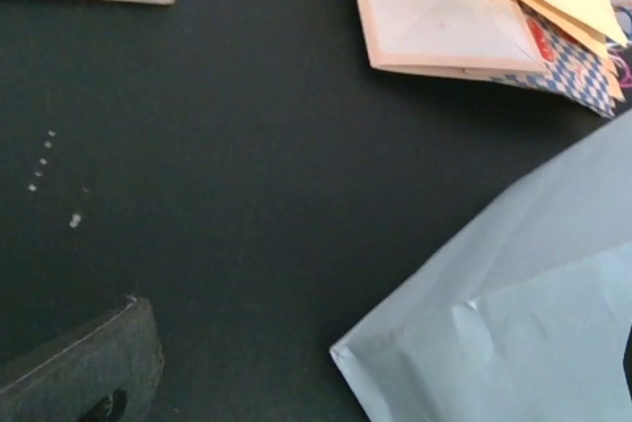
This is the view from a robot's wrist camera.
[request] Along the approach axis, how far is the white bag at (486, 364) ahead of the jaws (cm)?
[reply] ~6.0 cm
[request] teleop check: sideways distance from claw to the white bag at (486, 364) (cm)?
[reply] 3.2 cm right
